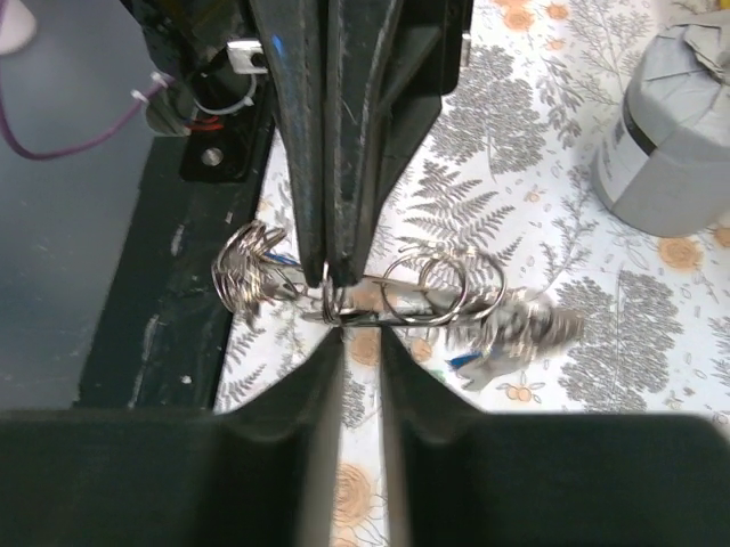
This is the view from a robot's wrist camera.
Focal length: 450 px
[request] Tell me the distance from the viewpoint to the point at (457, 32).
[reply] 13.2cm
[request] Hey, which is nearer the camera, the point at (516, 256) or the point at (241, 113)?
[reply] the point at (516, 256)
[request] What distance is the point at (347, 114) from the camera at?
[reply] 9.1cm
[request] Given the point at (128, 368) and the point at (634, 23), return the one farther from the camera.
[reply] the point at (634, 23)
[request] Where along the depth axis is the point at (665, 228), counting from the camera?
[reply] 33.6cm
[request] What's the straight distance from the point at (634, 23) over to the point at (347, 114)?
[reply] 48.0cm
